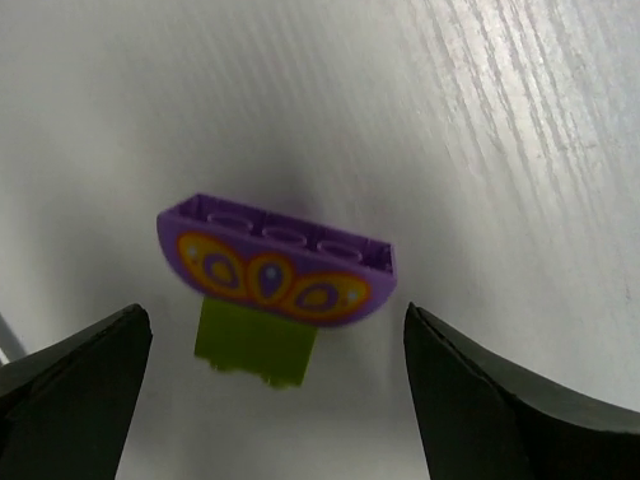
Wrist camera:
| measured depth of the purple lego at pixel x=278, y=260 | 126 millimetres |
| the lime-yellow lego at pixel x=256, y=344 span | 31 millimetres |
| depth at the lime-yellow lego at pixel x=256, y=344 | 135 millimetres |
